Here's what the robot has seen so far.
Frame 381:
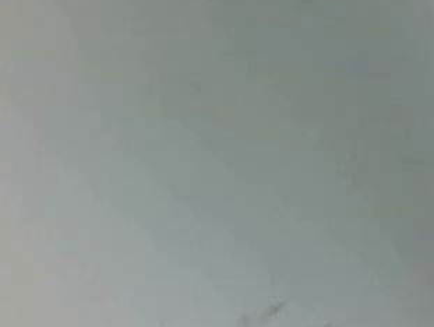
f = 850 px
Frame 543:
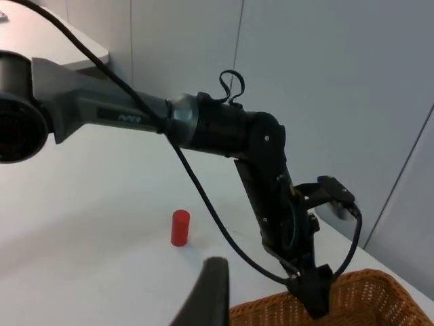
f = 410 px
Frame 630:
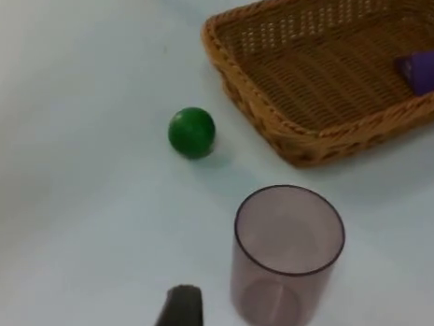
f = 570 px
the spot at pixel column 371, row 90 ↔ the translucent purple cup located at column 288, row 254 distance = 25cm.
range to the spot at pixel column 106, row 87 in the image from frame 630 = 59cm.
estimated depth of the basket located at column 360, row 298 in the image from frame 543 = 64cm.
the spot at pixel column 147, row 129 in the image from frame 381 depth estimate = 28cm.
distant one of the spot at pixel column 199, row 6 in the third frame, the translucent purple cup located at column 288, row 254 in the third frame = The spot at pixel column 199, row 6 in the third frame.
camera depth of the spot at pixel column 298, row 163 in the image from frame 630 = 52cm.
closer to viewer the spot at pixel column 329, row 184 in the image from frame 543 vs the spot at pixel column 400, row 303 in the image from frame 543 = The spot at pixel column 329, row 184 in the image from frame 543.
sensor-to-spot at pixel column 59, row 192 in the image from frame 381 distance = 29cm.
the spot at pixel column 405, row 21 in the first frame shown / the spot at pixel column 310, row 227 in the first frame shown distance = 7cm.
